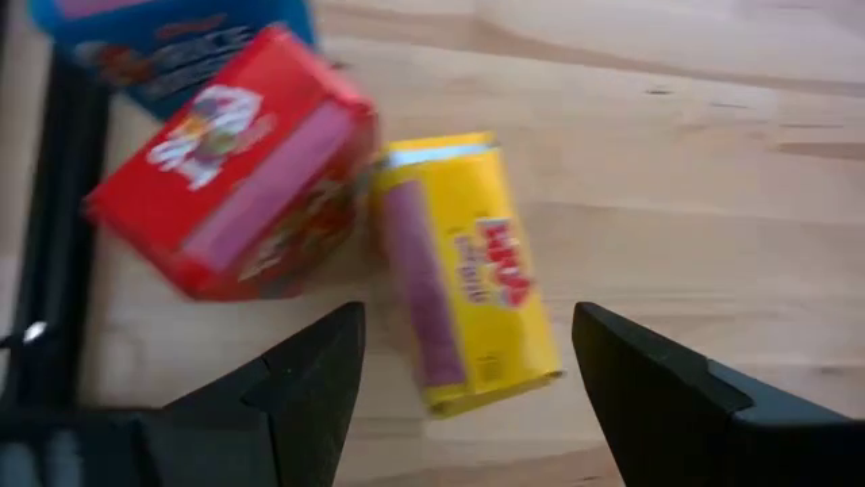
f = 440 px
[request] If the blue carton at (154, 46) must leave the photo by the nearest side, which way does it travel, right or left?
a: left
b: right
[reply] a
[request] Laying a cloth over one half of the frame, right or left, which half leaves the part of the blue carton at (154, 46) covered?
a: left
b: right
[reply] a
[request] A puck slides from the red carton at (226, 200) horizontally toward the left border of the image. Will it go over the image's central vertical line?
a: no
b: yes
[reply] a
